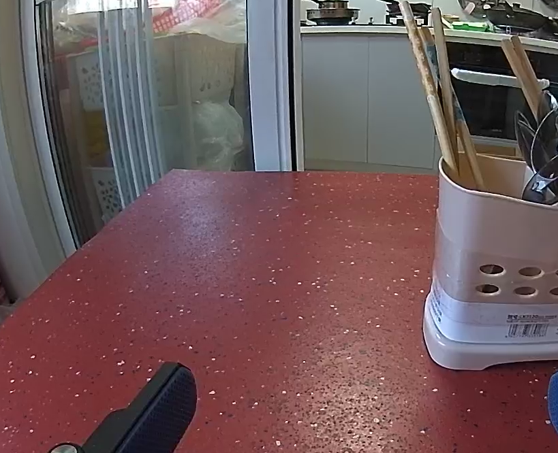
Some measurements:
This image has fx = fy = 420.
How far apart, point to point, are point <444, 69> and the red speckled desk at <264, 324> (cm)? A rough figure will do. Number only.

23

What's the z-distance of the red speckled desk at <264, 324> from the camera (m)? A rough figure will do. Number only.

0.33

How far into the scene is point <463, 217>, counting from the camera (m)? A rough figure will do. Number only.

0.21

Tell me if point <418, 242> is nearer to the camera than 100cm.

Yes

